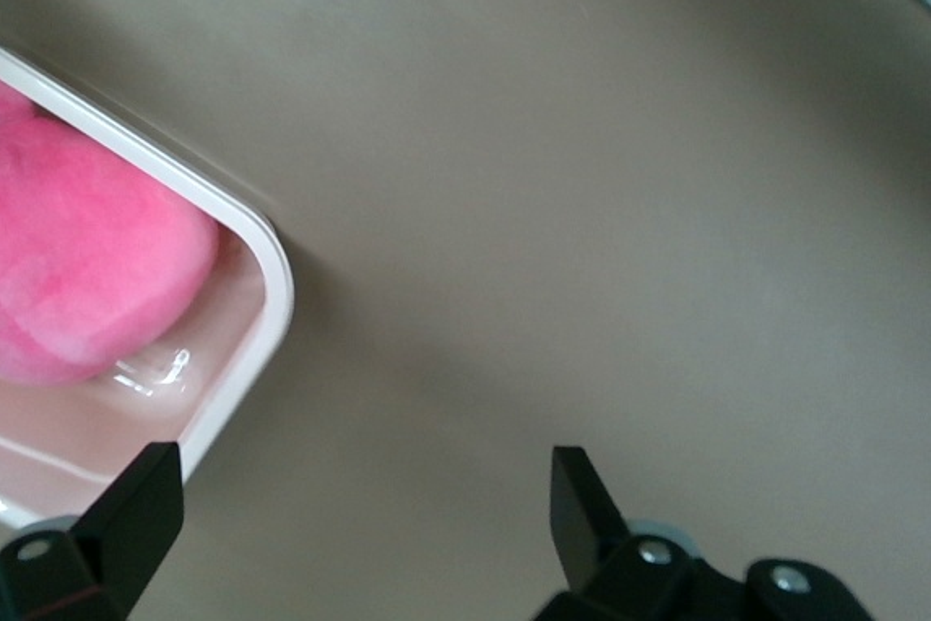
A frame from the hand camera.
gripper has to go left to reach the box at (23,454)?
Yes
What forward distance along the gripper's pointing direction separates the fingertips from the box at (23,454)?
0.233m
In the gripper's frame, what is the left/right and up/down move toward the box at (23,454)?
0.243m to the left, 0.112m down
